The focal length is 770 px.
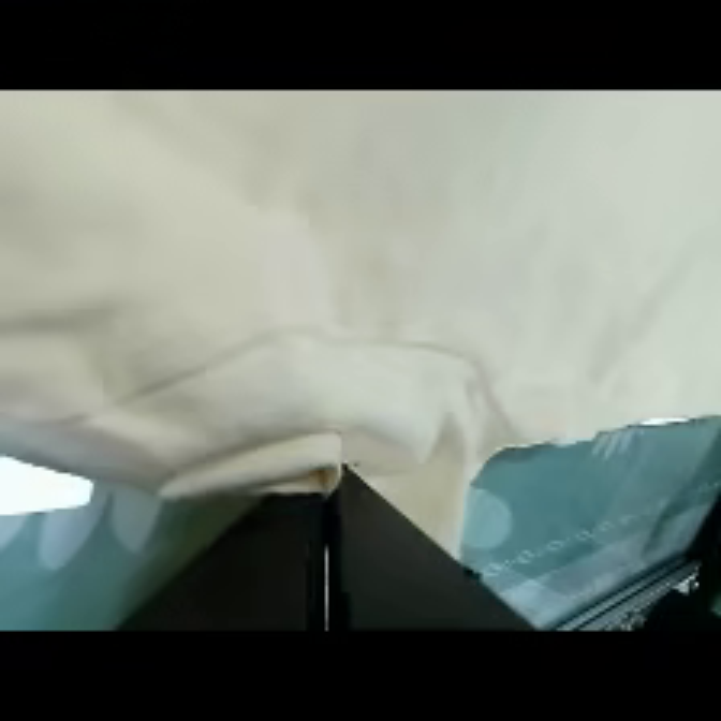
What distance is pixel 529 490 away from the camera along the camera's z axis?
363 mm

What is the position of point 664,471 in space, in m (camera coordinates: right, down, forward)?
(0.220, 0.066, 0.518)

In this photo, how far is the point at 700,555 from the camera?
70.3cm

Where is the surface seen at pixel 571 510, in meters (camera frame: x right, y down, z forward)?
(0.127, 0.074, 0.417)

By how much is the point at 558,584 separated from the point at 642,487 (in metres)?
0.09

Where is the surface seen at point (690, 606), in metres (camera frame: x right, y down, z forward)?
(0.299, 0.197, 0.653)

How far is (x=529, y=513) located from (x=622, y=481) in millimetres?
116

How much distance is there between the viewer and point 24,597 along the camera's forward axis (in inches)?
6.79

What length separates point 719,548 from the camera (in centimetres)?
70.7

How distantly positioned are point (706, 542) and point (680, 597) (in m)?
0.08

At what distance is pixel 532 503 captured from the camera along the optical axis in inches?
14.66

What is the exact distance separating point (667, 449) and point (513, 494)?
0.20m

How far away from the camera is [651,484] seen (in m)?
0.51

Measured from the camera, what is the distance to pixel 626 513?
495 millimetres

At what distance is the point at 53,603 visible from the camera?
0.588 ft

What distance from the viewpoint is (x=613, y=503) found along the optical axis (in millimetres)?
467
